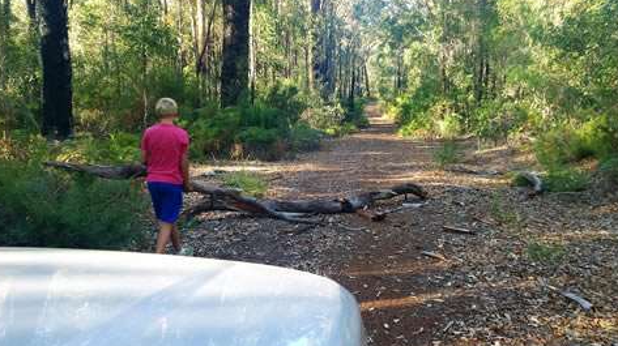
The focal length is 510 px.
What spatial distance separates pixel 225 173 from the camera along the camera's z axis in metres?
11.2

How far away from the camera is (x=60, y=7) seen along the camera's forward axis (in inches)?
469

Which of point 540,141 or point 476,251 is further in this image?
point 540,141

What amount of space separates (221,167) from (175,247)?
7.14 metres

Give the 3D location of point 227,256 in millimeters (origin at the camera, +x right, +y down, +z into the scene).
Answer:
(-926, 965, 5913)

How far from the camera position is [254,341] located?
4.60 feet

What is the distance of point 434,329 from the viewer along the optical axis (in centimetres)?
410

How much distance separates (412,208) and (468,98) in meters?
12.8

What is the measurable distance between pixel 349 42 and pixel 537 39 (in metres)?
43.1

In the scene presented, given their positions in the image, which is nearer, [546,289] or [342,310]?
[342,310]

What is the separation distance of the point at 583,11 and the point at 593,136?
3.20 m

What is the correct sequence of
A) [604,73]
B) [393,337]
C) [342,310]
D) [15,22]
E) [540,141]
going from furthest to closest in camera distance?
[15,22]
[540,141]
[604,73]
[393,337]
[342,310]

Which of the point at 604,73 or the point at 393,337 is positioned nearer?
the point at 393,337

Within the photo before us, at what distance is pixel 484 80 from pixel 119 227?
18.4m

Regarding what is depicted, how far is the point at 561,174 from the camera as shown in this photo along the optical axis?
9.26m

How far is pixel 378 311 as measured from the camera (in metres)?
4.47

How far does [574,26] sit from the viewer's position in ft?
37.8

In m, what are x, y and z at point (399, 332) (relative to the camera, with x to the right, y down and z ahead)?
(0.74, 1.30, 4.09)

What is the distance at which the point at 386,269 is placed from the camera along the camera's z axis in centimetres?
547

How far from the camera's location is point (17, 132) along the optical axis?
8.03 meters

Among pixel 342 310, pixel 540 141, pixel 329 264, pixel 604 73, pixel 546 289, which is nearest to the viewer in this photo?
pixel 342 310

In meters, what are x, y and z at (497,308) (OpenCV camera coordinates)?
(1.69, 1.22, 4.41)

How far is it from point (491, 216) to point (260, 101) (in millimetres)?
11123
